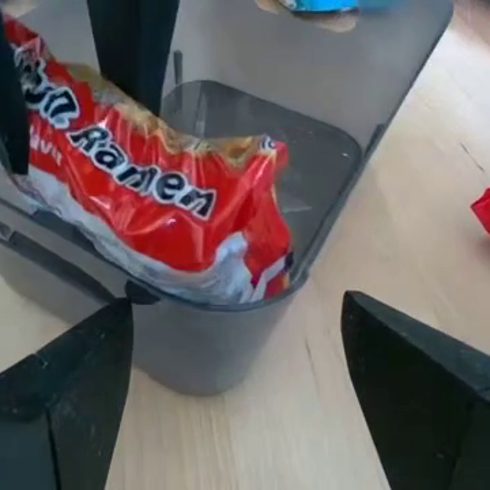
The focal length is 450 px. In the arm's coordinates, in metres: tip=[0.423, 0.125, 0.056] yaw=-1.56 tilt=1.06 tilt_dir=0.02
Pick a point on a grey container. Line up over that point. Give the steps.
Grey container: at (219, 327)
Spot straight below the gripper: (236, 322)
Gap right in the picture ~ -0.005 m
Gap up in the picture ~ -0.006 m
Picture right, in the arm's axes = (cos(yaw), sin(yaw)) = (cos(-1.56), sin(-1.56)) = (0.011, -1.000)
Picture up, in the arm's axes = (-sin(yaw), cos(yaw)) = (1.000, 0.011)
Move = gap right * picture right + gap up * picture up = -0.005 * (0.011, -1.000) + (-0.006) * (1.000, 0.011) = (-0.006, 0.005) m
Target = tip + move = (0.423, 0.125) + (-0.006, 0.005) = (0.417, 0.130) m
Length of the move = sqrt((-0.006)**2 + 0.005**2) = 0.008 m
Lined up to begin with (within 0.02 m)? 0.008 < 0.02, so yes
